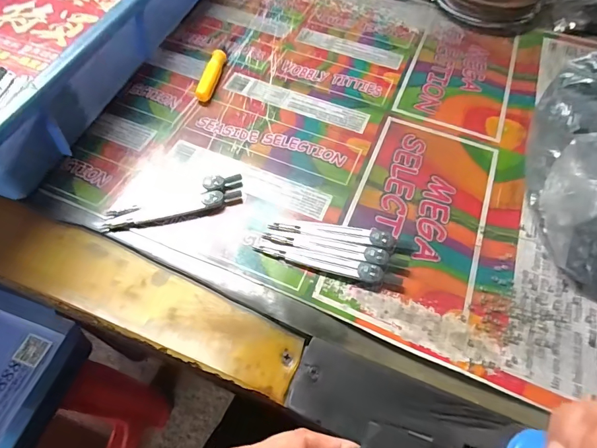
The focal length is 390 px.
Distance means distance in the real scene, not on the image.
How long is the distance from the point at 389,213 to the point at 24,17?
467 millimetres

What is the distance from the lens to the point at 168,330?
0.264 m

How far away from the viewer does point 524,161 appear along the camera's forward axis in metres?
0.380

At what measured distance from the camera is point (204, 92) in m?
0.387

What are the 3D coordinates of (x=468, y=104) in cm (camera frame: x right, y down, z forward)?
(17.8, -12.6, 42.4)

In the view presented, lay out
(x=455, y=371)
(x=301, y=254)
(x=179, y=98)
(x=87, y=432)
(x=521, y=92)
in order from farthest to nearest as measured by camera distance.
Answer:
(x=87, y=432), (x=521, y=92), (x=179, y=98), (x=301, y=254), (x=455, y=371)

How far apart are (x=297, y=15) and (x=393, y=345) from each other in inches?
16.38

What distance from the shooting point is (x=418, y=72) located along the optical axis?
1.471 feet

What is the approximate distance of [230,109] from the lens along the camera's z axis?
1.296ft

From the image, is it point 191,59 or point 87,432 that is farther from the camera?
point 87,432

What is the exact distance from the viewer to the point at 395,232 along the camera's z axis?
32.7 centimetres

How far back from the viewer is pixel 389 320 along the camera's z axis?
283 mm

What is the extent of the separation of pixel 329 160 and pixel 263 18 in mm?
241

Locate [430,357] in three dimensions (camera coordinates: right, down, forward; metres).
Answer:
(0.088, 0.090, 0.269)

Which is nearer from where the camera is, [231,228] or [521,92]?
[231,228]

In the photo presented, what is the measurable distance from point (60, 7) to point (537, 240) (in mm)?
567

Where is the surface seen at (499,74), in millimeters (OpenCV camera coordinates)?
(225, -168, 456)

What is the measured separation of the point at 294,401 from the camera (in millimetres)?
244

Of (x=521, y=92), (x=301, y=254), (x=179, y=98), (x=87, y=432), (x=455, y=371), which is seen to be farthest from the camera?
(x=87, y=432)

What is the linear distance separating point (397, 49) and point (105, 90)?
326 mm

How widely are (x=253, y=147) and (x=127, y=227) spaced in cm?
13.6

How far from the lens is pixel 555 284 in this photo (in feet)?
1.028

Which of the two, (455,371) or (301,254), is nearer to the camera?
(455,371)
